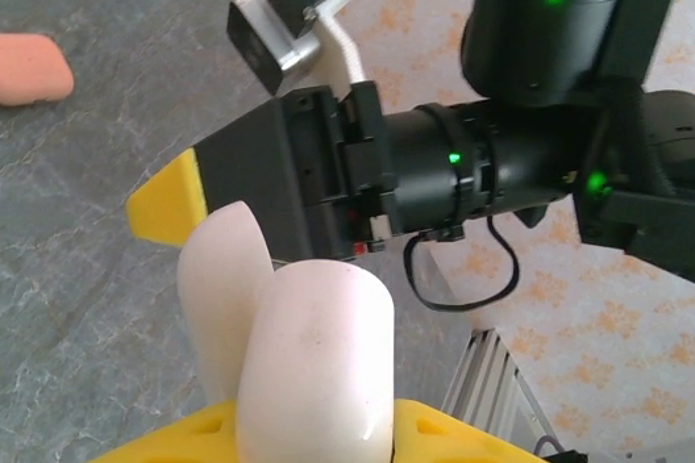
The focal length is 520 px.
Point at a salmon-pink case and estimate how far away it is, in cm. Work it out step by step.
Location: (19, 67)
Endpoints: (18, 33), (18, 105)
Size in the image = 105 - 33 = 72 px
Actual size: about 4.7 cm
Distance = focal length * actual size / size in the image = 520 * 4.7 / 72 = 33.9 cm
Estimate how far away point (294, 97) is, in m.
0.187
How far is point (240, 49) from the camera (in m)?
0.243
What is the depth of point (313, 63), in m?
0.234
